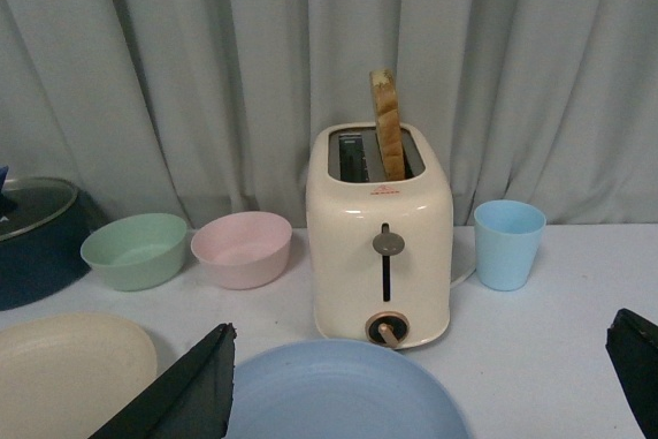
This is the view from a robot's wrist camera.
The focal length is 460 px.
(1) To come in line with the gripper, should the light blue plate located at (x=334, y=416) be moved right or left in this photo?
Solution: Right
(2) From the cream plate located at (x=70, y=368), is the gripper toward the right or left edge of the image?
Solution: Right
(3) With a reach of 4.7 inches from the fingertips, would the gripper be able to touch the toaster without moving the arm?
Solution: No
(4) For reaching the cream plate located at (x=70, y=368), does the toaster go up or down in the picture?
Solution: Down
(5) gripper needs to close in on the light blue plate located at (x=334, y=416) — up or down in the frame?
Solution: Down
